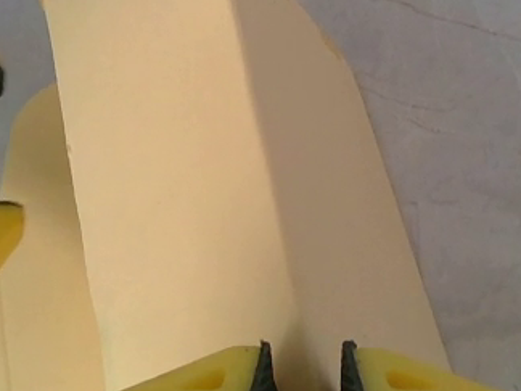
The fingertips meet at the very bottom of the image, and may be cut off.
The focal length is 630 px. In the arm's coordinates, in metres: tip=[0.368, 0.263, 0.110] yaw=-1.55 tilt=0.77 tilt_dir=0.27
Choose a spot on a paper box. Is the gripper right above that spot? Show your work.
Paper box: at (177, 190)
Going straight down, the gripper lands at: (308, 381)
Gap right in the picture ≈ -0.022 m
Gap up in the picture ≈ 0.029 m
Picture right, in the arm's axes = (cos(yaw), sin(yaw)) = (cos(-1.55), sin(-1.55)) = (0.021, -1.000)
Picture up, in the arm's axes = (-sin(yaw), cos(yaw)) = (1.000, 0.021)
Move = gap right · picture right + gap up · picture up = -0.022 · (0.021, -1.000) + 0.029 · (1.000, 0.021) = (0.029, 0.023) m
Target = tip + move = (0.368, 0.263) + (0.029, 0.023) = (0.397, 0.286) m
Distance to move = √(0.029² + 0.023²) = 0.037 m
Lined up (within 0.02 m)? 0.037 ≥ 0.02, so no
